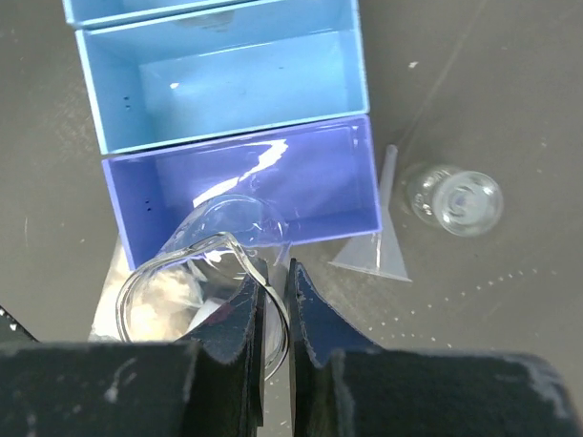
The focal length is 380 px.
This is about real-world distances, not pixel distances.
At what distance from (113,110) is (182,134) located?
62 mm

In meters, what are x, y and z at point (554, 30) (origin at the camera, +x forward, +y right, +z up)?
(0.280, 0.199, 0.142)

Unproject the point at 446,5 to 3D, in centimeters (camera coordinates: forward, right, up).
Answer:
(28.0, 11.6, 16.1)

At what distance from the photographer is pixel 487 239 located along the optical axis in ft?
1.01

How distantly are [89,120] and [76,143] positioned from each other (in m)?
0.02

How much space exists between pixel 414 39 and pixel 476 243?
17.0 cm

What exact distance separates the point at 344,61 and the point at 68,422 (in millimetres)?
282

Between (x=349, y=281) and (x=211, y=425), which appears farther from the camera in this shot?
(x=349, y=281)

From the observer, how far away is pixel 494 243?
0.31 metres

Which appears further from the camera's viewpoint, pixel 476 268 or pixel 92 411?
pixel 476 268

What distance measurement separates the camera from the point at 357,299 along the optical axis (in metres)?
0.32

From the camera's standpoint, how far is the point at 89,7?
0.763ft

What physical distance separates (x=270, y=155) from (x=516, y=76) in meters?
0.20

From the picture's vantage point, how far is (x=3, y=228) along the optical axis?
0.32 metres

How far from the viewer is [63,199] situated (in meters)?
0.31

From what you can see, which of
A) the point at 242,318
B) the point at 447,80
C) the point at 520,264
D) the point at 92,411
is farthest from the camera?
the point at 520,264

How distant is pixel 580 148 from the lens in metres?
0.29

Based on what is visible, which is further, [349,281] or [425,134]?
[349,281]

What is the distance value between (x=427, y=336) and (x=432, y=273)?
57 millimetres

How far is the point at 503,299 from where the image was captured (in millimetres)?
316

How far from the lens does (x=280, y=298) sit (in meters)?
0.11

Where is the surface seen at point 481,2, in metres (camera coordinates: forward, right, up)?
(0.279, 0.143, 0.162)

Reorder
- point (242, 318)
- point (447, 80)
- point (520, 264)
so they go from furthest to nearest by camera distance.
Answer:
point (520, 264) → point (447, 80) → point (242, 318)
